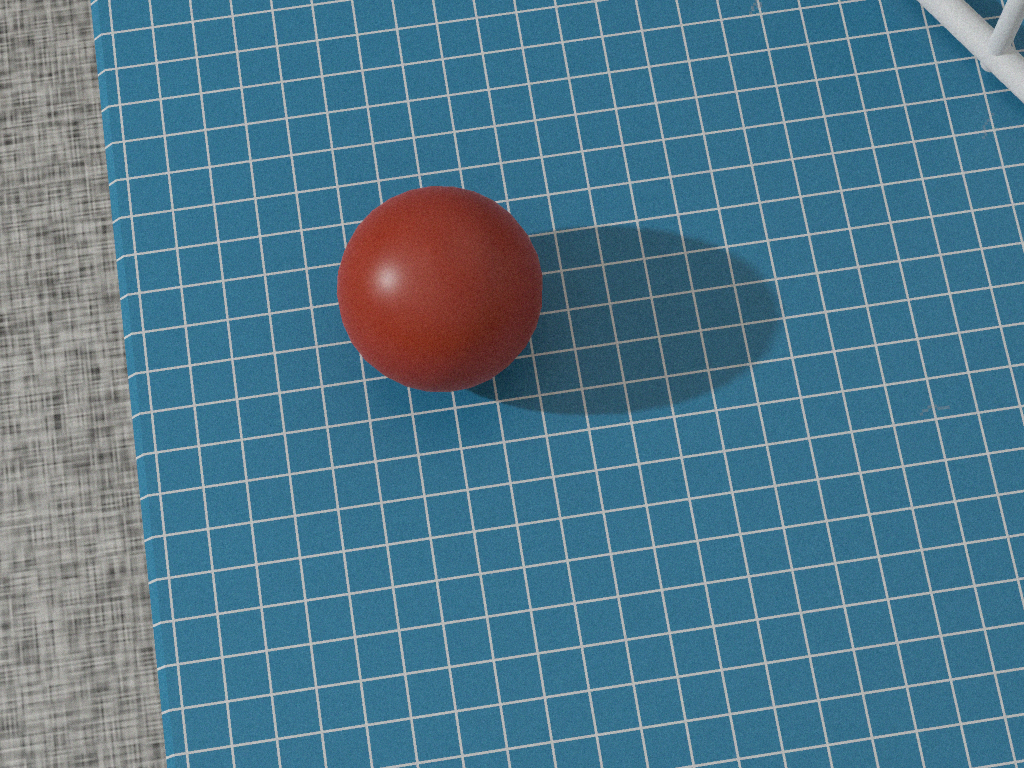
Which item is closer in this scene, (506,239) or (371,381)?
(506,239)

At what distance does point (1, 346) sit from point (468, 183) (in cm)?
95.7

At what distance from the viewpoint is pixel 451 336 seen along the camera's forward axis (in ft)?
1.324

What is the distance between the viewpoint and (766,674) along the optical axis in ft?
1.371

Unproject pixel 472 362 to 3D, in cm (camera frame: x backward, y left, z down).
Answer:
(-40.9, 0.8, -0.4)

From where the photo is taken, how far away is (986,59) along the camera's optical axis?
0.455m

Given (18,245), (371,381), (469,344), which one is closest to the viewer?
(469,344)

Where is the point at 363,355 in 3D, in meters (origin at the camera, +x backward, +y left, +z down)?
(-0.418, 0.031, -0.006)

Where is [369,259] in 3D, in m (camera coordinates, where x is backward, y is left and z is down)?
(-0.407, 0.029, -0.025)

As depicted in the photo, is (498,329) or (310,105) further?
(310,105)

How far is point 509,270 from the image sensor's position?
406 millimetres

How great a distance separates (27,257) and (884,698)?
104.7 cm

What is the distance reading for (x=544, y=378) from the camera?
1.438ft

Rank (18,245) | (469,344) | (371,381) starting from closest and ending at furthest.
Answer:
(469,344) → (371,381) → (18,245)

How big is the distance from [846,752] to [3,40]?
1.140 meters

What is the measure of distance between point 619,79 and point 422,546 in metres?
0.117

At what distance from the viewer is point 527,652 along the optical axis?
420 millimetres

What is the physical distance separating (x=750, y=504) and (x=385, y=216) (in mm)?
98

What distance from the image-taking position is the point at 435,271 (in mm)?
401

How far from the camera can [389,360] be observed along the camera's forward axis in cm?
41.1

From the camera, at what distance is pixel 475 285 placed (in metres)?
0.402

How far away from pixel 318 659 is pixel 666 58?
157 mm
